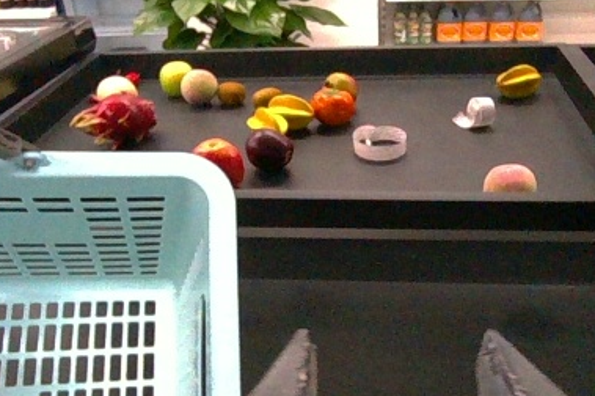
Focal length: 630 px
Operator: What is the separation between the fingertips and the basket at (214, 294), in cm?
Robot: 29.7
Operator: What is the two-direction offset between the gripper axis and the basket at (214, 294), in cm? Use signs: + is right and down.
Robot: (-8.1, 17.1)
